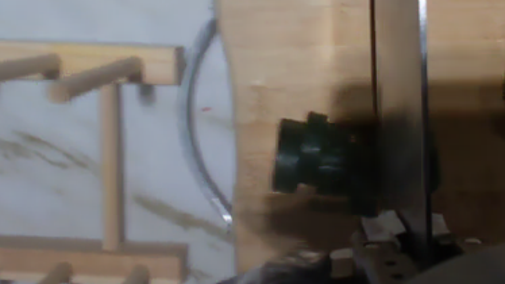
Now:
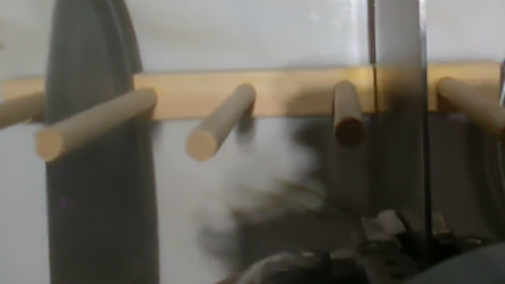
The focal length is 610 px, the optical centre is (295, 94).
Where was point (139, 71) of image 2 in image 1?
out of view
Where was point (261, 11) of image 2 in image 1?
out of view
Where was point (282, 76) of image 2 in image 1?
[8, 48]
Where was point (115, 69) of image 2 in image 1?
out of view
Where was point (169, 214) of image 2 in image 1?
out of view
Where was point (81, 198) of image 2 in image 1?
out of view
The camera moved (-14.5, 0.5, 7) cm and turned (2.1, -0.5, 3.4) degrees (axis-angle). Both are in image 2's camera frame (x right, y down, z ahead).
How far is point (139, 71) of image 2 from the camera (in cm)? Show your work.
Same point in image 1: out of view, so can't triangulate
Estimated depth ~ 27.7 cm
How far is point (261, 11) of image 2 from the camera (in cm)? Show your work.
Same point in image 1: out of view, so can't triangulate
Estimated depth ~ 27.2 cm
